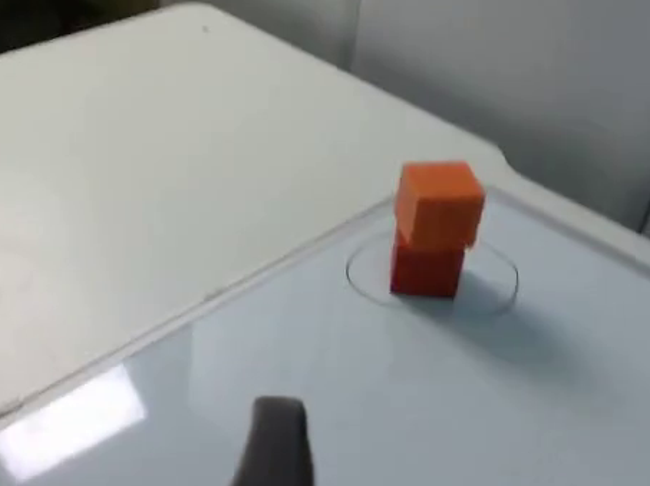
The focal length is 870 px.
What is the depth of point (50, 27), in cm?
245.6
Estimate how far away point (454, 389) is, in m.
0.602
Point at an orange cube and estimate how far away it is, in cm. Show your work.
Position in the image: (438, 201)
Edges: (439, 162), (439, 250)
Apparent size = 250 - 162 = 88 px
Actual size: about 6.5 cm
Depth = focal length * actual size / apparent size = 870 * 6.5 / 88 = 64.3 cm
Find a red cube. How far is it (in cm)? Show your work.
Position in the image: (426, 268)
Edges: (392, 261), (459, 273)
Apparent size = sqrt((459 - 392)^2 + (273 - 261)^2) = 68 px
Actual size: about 5.1 cm
Depth = focal length * actual size / apparent size = 870 * 5.1 / 68 = 65.2 cm
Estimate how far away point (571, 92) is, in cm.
85.1
